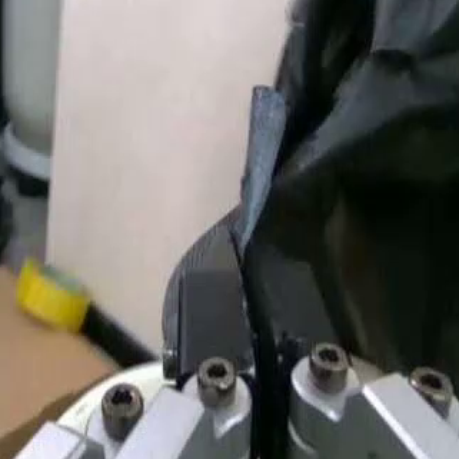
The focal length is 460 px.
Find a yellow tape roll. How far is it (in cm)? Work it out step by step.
Position in the image: (55, 298)
Edge pixels: (19, 280), (85, 313)
Size in pixels = sqrt((85 - 19)^2 + (313 - 280)^2) = 74 px
True size ≈ 11.3 cm
Distance from the camera = focal length * true size / size in pixels = 460 * 11.3 / 74 = 70.2 cm
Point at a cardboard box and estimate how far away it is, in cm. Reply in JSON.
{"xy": [7, 373], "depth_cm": 63.7}
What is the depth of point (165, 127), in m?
0.669
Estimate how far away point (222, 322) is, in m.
0.103
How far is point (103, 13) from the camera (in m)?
0.712
